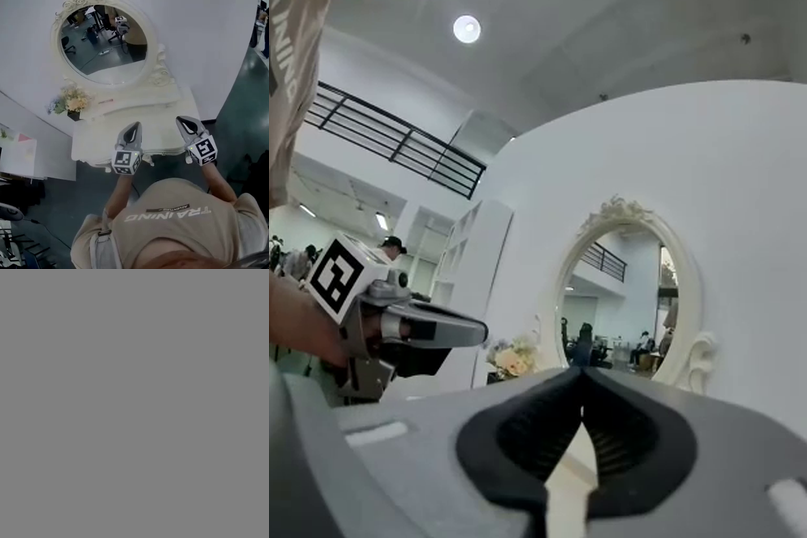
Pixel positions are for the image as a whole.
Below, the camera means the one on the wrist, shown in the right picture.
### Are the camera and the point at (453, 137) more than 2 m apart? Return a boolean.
True

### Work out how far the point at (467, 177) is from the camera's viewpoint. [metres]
Around 3.554 m.

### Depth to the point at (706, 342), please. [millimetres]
Around 323 mm.

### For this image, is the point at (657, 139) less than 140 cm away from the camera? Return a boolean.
True

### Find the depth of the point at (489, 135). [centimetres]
Around 408.2 cm.

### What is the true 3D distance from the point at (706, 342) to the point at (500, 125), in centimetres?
Around 535.4 cm.

